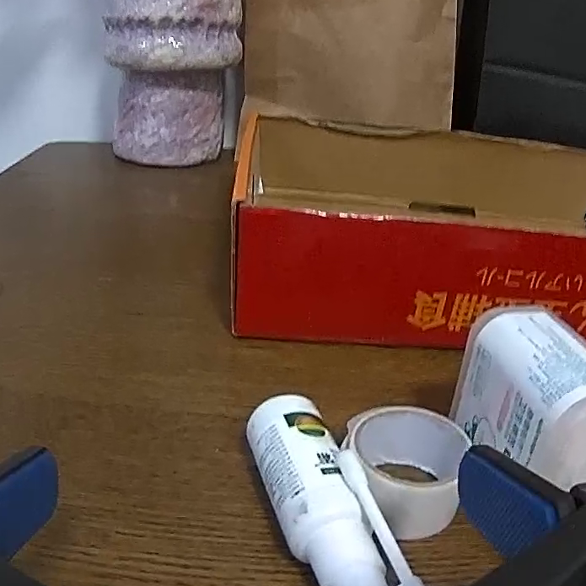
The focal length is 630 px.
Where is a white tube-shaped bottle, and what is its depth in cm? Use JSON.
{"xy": [293, 447], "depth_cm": 20.3}
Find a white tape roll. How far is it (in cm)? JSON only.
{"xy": [420, 439], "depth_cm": 22.7}
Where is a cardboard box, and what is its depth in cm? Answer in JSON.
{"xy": [363, 233], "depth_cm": 28.3}
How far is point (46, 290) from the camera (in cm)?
35.2
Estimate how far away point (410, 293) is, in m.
0.298
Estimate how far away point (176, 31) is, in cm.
51.2
